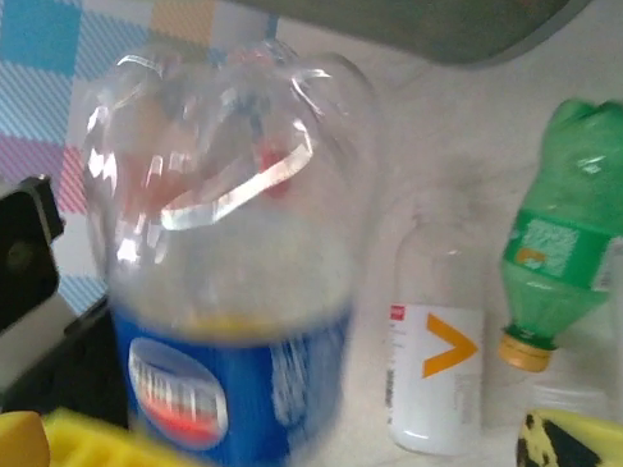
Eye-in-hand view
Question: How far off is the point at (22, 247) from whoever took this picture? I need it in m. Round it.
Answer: Around 0.15 metres.

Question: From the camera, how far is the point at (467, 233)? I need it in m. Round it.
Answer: Its depth is about 0.39 metres.

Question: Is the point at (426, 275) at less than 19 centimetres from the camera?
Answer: no

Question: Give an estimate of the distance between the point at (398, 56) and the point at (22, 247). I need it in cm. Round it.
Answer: About 43 centimetres apart.

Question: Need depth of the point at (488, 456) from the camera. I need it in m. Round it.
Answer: About 0.37 metres from the camera.

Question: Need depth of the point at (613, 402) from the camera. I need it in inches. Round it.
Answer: About 12 inches from the camera.

